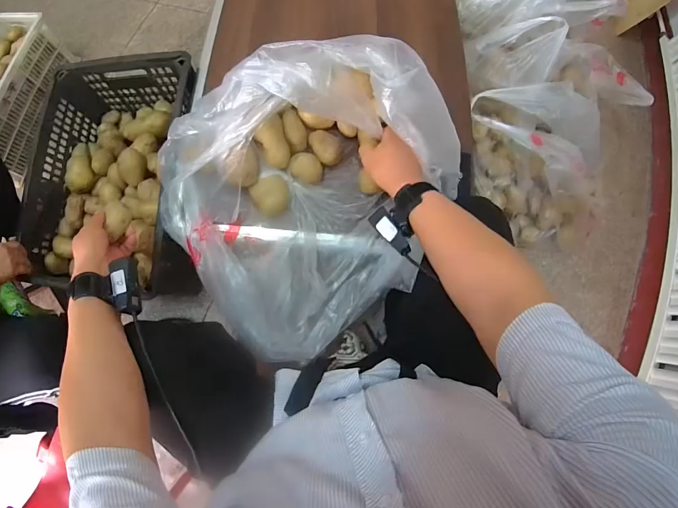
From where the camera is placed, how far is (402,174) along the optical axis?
1.798 ft

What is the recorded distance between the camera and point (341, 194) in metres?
0.65

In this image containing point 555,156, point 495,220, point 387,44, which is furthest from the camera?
point 555,156

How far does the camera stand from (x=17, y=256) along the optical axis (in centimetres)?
55.4

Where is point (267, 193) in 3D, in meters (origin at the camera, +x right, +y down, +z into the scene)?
(-0.118, -0.102, 0.629)

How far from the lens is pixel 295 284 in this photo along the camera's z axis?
622mm

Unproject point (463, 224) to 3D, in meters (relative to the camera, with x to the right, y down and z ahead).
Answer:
(0.147, -0.033, 0.434)

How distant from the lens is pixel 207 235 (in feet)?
1.96

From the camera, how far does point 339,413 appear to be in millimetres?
370

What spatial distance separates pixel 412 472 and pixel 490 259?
0.776 ft

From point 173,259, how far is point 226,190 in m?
0.40

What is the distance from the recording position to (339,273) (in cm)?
63.2

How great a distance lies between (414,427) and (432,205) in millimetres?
274

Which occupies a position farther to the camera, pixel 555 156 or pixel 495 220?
pixel 555 156

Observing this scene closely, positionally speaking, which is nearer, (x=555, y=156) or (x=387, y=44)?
(x=387, y=44)

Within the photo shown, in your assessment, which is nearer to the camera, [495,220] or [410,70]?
[410,70]

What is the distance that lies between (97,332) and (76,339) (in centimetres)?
2.8

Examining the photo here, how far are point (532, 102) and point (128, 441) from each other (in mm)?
938

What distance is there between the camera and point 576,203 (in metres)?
0.87

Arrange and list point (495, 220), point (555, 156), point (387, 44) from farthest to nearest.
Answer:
1. point (555, 156)
2. point (495, 220)
3. point (387, 44)

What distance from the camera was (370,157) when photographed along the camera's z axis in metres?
0.58

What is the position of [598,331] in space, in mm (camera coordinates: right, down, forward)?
(856, 257, 1025)

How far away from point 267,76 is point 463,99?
456 millimetres
